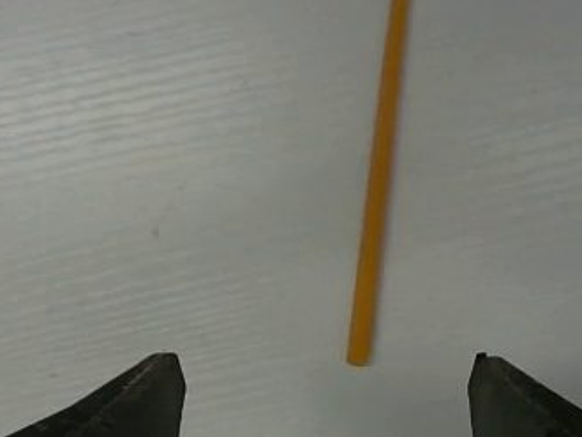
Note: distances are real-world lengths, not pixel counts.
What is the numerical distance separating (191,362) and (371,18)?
12.8 cm

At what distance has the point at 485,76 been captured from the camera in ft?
0.731

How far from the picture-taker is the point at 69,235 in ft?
0.790

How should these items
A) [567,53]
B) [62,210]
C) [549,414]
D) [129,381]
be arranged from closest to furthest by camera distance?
1. [549,414]
2. [129,381]
3. [567,53]
4. [62,210]

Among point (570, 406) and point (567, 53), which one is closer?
point (570, 406)

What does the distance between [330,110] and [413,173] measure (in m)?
0.034

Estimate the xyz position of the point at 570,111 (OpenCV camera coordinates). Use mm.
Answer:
(89, -34, 219)

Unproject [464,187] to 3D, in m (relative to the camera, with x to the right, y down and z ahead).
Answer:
(0.056, -0.010, 0.224)

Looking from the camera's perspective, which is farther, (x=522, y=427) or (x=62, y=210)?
(x=62, y=210)

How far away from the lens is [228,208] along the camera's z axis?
234 mm

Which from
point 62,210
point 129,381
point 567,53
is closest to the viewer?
point 129,381

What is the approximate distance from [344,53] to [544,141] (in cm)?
7.0

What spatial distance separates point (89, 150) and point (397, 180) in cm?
10.4

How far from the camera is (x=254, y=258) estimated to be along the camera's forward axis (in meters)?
0.233

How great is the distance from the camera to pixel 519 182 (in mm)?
221

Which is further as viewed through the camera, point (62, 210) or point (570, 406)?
point (62, 210)

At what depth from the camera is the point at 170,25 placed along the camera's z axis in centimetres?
23.6

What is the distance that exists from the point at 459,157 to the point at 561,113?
3.5cm

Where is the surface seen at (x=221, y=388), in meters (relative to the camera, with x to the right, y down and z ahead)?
(-0.024, 0.058, 0.234)

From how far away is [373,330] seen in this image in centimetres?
22.8

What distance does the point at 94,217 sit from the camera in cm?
23.9

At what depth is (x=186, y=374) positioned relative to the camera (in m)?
0.236
